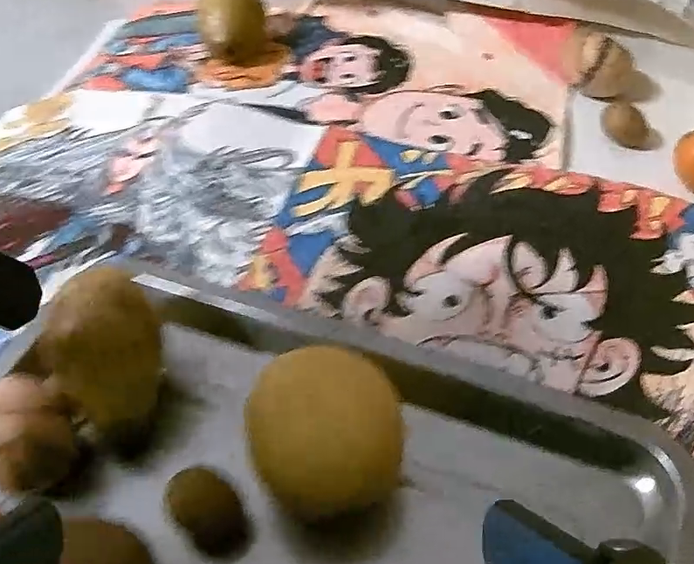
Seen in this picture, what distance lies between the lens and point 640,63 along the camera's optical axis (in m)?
0.422

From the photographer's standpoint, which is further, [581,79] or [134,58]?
[134,58]

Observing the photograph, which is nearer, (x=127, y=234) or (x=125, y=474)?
(x=125, y=474)

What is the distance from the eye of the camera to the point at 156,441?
0.257m

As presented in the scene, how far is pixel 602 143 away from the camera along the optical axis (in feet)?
1.226

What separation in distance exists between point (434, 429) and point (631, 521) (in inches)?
3.41

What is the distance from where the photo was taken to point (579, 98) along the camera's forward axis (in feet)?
1.334

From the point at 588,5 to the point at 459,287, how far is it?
9.91 inches

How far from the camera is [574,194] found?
1.098ft

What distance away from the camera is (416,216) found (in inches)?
13.32

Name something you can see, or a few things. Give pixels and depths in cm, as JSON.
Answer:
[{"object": "metal tray", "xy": [656, 472], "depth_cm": 22.1}, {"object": "round yellow fruit", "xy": [322, 435], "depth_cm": 20.5}]

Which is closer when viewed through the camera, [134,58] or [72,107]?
[72,107]

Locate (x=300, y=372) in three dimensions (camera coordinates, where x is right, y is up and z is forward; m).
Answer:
(-0.016, -0.031, 0.220)

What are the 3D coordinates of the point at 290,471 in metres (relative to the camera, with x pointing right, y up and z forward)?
(-0.018, -0.062, 0.207)

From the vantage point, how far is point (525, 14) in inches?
17.23

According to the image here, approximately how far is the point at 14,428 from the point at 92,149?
0.752 feet

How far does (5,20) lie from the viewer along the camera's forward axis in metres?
0.604

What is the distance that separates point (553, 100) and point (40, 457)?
0.362 meters
